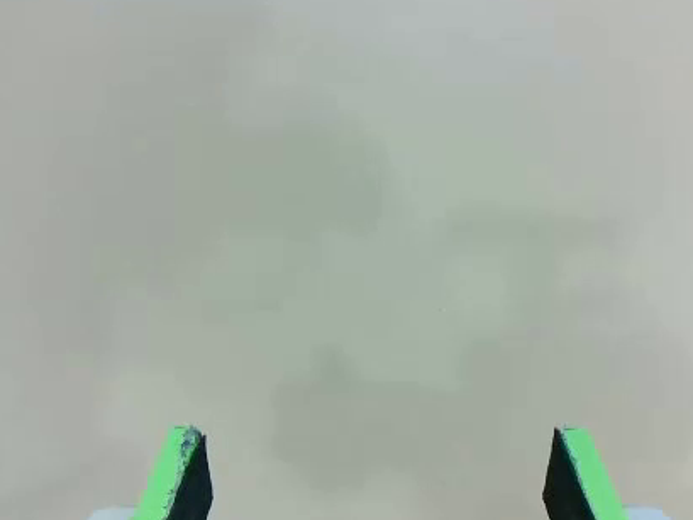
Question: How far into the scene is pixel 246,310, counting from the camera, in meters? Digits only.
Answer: 0.242

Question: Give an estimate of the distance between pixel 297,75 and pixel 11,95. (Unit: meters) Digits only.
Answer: 0.129

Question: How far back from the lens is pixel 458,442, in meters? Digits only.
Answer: 0.247

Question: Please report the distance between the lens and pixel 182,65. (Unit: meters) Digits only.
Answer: 0.250

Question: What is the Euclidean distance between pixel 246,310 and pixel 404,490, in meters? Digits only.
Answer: 0.098

